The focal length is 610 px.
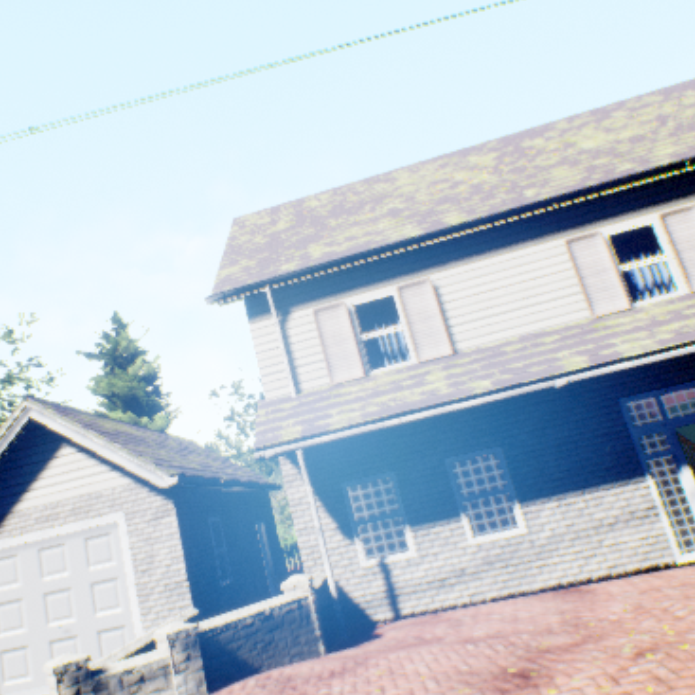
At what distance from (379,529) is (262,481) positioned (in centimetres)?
897

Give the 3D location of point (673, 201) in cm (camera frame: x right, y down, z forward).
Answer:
(608, -274, 1264)

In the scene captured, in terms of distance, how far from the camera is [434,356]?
39.7 feet

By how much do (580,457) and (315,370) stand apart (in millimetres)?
5135

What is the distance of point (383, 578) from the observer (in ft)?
37.0

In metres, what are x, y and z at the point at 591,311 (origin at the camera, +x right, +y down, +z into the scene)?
(4.46, -0.64, 12.11)

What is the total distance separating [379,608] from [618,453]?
16.9 feet

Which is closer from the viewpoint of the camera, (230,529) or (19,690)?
(19,690)

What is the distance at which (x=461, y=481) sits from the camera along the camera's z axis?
12019mm

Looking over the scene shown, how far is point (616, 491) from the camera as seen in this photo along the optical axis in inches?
450

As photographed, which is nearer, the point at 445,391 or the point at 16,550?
the point at 445,391

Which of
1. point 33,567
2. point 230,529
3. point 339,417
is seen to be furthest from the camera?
point 230,529

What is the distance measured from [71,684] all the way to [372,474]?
6.54 m

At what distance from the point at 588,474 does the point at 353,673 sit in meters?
6.24

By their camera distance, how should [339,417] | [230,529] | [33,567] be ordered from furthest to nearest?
1. [230,529]
2. [33,567]
3. [339,417]

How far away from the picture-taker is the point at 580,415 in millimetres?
11783

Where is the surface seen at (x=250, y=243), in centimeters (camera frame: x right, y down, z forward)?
(-257, -267, 1557)

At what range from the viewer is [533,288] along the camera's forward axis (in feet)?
40.7

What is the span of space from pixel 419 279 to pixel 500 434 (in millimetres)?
3428

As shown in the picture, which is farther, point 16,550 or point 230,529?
point 230,529

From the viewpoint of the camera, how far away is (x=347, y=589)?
1127 cm

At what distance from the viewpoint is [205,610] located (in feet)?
39.3

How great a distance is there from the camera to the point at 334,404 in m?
11.5
